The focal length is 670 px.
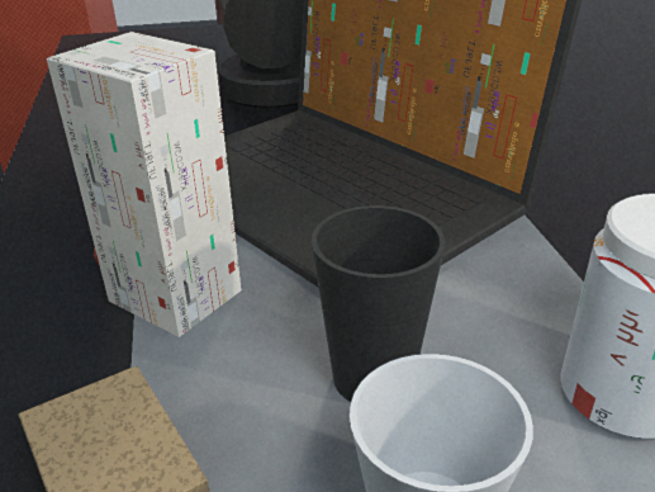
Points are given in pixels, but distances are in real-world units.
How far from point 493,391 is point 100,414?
22.0cm

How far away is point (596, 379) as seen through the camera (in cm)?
39.1

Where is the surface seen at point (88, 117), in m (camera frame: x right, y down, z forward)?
(-0.150, -0.081, 0.422)

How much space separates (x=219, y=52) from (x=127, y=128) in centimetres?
69.5

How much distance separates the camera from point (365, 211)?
417 mm

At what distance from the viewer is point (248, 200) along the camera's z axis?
63.0 centimetres

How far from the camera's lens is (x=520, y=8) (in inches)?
22.37

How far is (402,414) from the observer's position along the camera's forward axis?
0.358m

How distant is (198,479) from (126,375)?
0.096 m

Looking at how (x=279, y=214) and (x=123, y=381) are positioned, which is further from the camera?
(x=279, y=214)

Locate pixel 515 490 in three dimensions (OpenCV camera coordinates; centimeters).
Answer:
(10.6, 13.8, 37.1)

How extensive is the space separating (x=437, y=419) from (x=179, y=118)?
0.785 feet

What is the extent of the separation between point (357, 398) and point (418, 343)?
92 millimetres

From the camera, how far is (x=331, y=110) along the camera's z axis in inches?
30.53

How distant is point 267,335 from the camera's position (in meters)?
0.486

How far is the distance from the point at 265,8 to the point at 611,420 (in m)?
0.612

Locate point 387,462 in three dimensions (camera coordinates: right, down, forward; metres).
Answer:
(0.033, 0.119, 0.363)

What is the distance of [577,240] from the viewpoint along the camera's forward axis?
227.9 centimetres

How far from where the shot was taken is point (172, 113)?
1.359 feet
